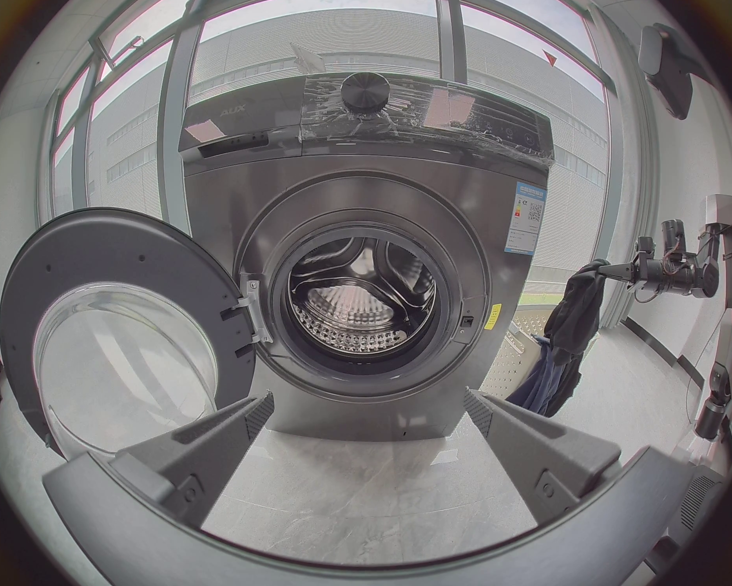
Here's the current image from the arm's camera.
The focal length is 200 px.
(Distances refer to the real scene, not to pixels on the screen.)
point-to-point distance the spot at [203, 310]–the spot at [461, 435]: 78.1 cm
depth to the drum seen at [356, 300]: 66.0 cm
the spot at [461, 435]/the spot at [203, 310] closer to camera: The spot at [203, 310]
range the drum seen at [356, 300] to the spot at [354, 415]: 34.3 cm
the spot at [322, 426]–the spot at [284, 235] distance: 51.0 cm
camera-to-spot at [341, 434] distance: 51.9 cm
